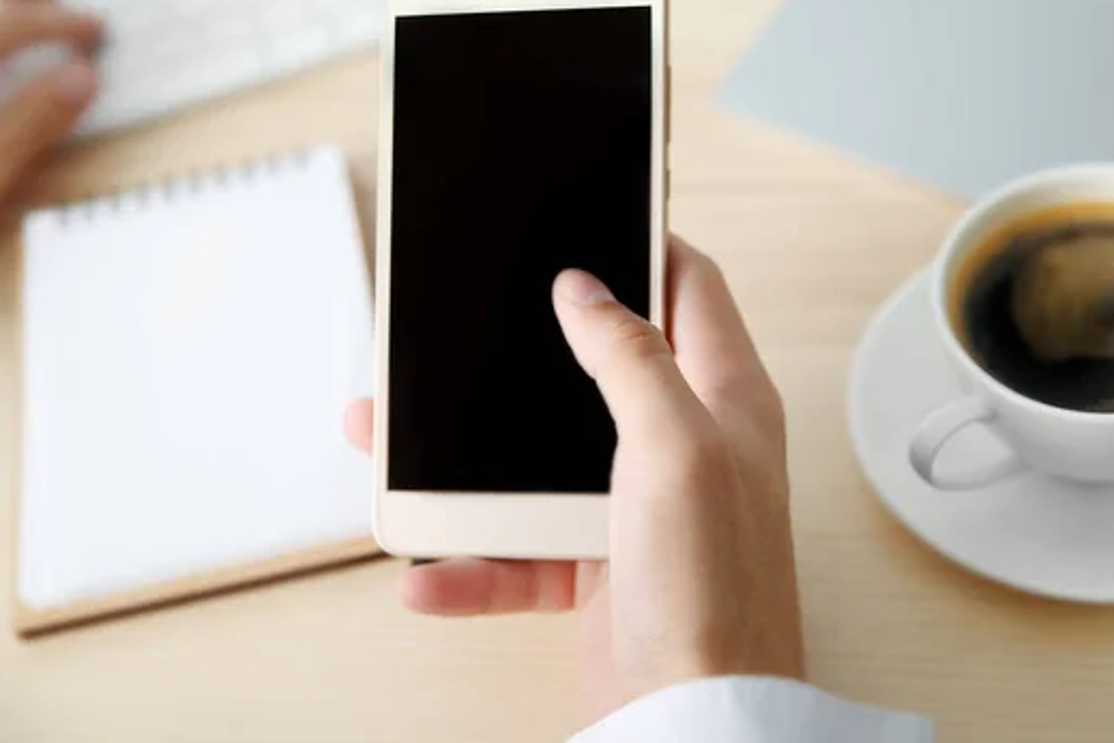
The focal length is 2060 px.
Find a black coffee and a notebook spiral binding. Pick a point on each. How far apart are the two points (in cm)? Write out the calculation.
Black coffee: pixel (1097, 308), depth ≈ 59.1 cm
Notebook spiral binding: pixel (181, 185), depth ≈ 70.1 cm
Gap across the image ≈ 28.8 cm
Depth gap = 70.1 - 59.1 = 11.0 cm
Total distance = sqrt(gap across the image^2 + depth gap^2) = sqrt(28.8^2 + 11.0^2) = 30.8 cm
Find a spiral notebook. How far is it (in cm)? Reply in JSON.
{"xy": [192, 387], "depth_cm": 64.7}
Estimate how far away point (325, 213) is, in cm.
68.2
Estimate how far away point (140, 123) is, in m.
0.732
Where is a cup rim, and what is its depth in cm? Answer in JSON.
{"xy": [1018, 192], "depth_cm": 59.1}
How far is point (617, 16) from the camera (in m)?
0.589
